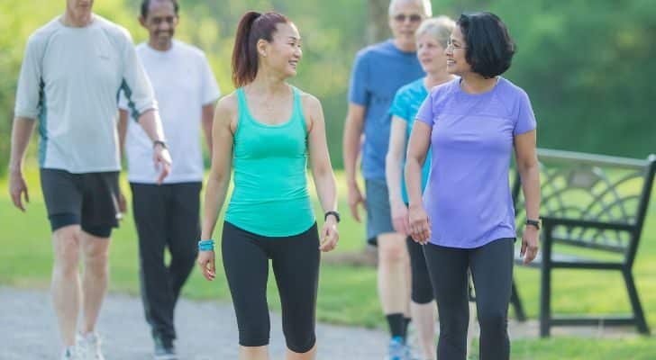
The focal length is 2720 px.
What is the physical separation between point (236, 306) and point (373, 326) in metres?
8.09

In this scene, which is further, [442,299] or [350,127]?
[350,127]

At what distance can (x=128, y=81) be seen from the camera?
603 inches

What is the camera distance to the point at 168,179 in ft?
54.7

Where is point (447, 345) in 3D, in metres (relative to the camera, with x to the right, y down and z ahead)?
(0.51, 0.71, 11.72)

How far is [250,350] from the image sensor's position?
11.3 meters

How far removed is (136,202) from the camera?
1661 cm

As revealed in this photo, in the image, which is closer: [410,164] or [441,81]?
[410,164]

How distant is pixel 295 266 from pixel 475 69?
1.14 meters

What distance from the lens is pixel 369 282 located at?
82.5 ft

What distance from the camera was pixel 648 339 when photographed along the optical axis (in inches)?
680

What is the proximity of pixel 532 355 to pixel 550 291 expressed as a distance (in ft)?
8.21

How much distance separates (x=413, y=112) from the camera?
14.3 meters

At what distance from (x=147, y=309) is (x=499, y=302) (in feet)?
18.6

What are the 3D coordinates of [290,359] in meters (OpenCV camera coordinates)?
(-0.16, 0.78, 11.75)

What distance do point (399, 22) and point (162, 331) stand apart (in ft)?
7.64

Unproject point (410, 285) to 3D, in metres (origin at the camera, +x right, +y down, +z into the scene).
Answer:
(0.51, 0.65, 16.73)

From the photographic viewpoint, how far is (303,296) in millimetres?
11594

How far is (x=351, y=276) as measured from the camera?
26281 millimetres

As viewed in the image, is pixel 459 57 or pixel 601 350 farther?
pixel 601 350

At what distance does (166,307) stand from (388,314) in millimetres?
1422
